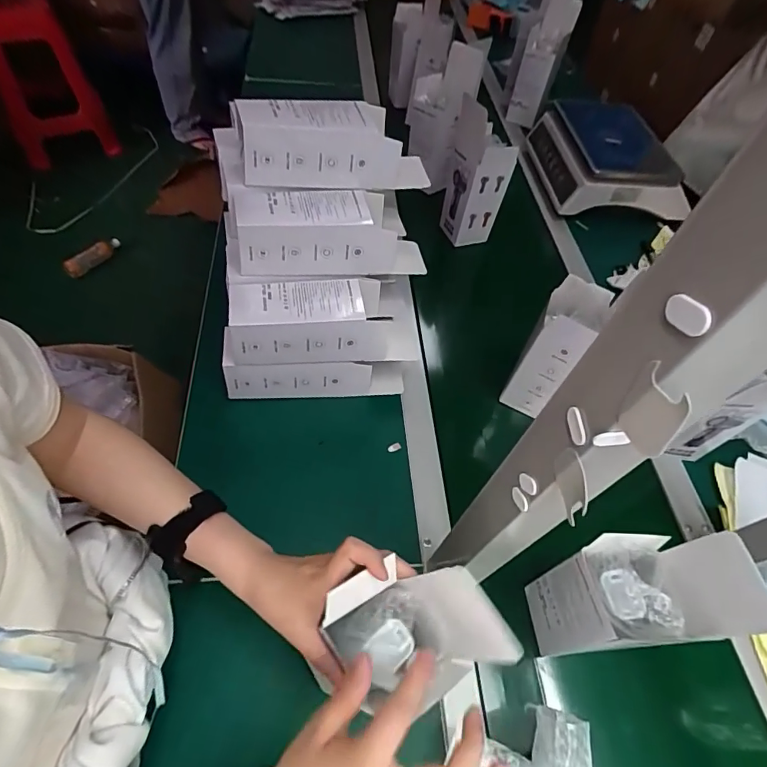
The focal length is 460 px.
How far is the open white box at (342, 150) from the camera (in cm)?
58.1
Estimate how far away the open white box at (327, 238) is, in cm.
59.3
